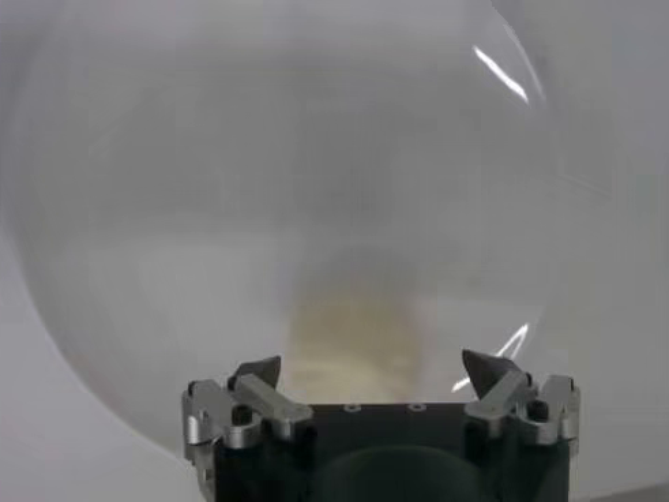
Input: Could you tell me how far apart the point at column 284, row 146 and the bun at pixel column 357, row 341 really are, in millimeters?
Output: 127 mm
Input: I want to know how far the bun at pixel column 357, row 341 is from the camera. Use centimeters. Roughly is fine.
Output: 28 cm
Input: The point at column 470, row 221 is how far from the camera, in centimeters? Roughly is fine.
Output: 29 cm
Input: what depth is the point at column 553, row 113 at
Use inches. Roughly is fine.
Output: 12 in
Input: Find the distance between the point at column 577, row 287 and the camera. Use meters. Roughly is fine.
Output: 0.32 m
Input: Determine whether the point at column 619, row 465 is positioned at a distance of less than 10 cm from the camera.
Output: Nope
